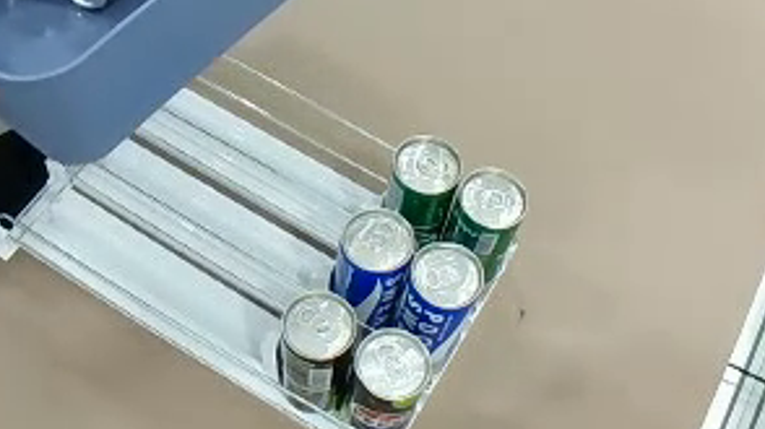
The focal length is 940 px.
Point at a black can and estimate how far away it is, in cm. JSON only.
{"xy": [318, 323], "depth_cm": 63.4}
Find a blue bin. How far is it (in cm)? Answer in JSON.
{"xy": [71, 74], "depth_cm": 49.6}
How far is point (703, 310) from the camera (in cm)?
82.2
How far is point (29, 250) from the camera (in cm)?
76.1
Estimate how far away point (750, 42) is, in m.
0.995
